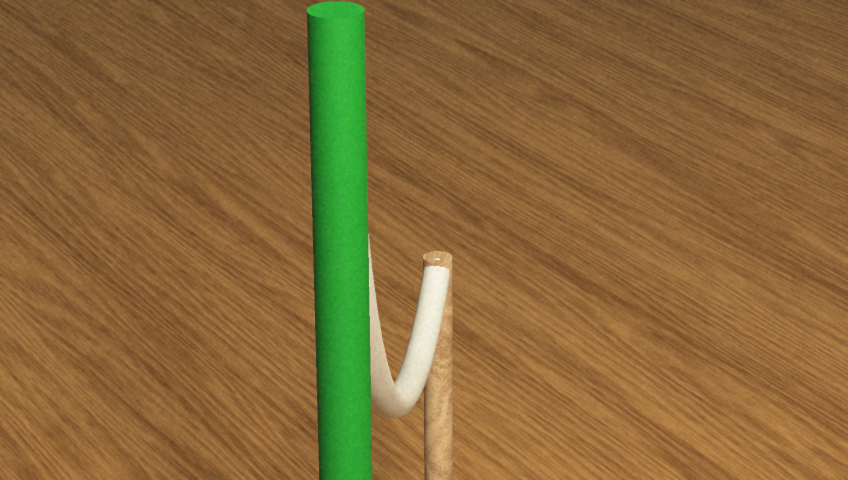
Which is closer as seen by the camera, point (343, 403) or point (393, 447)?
point (343, 403)

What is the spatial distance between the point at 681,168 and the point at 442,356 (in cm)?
63.3

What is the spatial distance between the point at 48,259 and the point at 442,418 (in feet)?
1.70

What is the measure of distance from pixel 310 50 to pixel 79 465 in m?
0.55

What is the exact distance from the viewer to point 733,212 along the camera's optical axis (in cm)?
160.7

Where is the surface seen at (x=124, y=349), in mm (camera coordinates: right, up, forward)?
(-176, -64, 1418)

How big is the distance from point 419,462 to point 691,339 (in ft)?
0.72

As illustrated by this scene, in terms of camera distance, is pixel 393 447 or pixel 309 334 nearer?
pixel 393 447

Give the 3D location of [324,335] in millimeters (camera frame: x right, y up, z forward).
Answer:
(-34, -32, 820)

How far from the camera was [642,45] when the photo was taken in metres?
1.93

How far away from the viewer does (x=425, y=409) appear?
3.591 ft

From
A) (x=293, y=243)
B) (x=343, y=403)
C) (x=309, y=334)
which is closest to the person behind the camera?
(x=343, y=403)

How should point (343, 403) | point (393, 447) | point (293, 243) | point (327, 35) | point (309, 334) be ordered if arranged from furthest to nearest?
1. point (293, 243)
2. point (309, 334)
3. point (393, 447)
4. point (343, 403)
5. point (327, 35)

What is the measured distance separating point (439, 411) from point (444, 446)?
1.8 cm

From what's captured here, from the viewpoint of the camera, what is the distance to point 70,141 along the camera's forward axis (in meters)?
1.74

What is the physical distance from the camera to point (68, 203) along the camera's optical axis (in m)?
1.63

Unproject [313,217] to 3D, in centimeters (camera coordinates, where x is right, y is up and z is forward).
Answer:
(-3.7, 0.8, 80.8)

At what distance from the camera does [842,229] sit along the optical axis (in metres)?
1.58

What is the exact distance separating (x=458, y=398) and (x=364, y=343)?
0.54 meters

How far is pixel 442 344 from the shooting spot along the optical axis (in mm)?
1078

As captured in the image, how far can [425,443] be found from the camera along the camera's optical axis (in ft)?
3.61

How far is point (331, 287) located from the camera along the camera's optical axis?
31.96 inches

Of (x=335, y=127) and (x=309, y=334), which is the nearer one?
(x=335, y=127)
